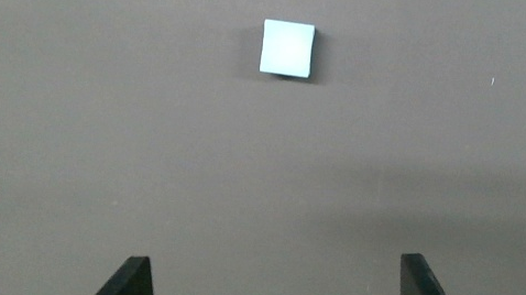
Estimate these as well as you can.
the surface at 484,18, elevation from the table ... 0.000 metres.
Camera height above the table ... 0.571 metres.
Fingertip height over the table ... 0.422 metres.
